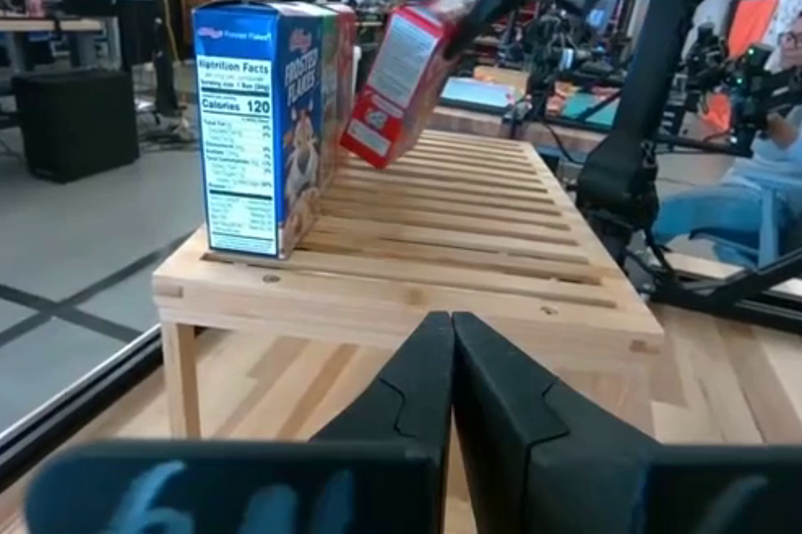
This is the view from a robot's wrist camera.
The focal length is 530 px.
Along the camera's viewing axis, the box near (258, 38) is 223 millimetres out.
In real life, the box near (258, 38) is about 117 millimetres long.
